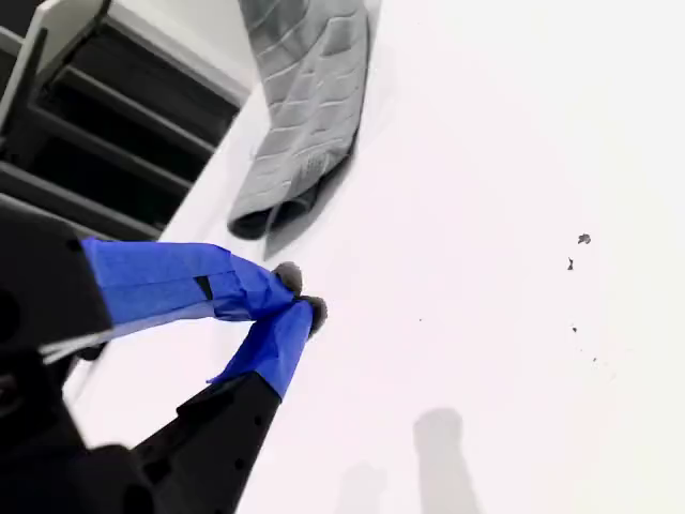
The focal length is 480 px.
- distance from camera to the spot at pixel (577, 295): 14.2 cm.
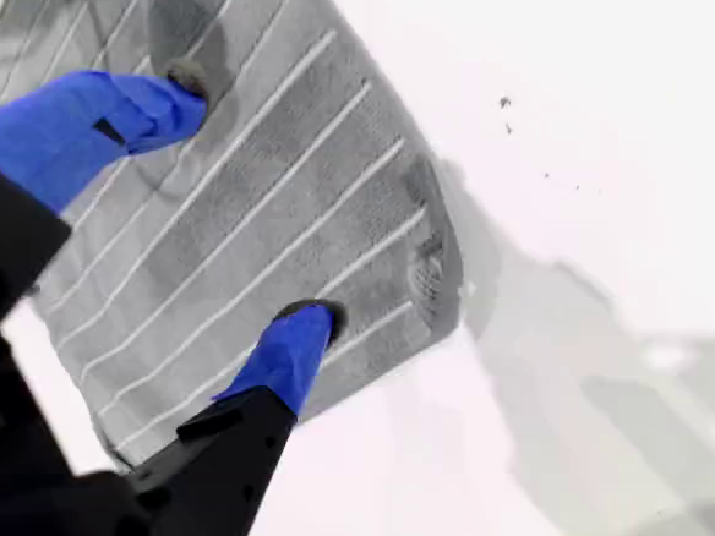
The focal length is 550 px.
- distance from camera to the spot at pixel (601, 22): 15.8 cm.
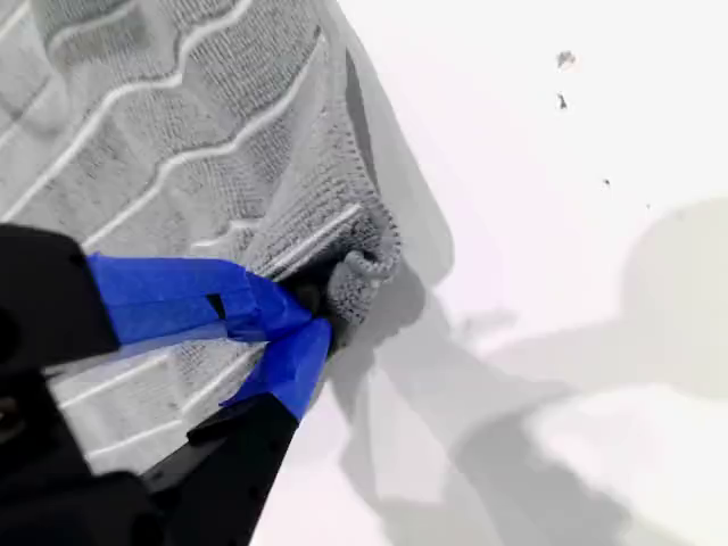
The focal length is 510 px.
- distance from camera to the spot at pixel (349, 373): 17.4 cm.
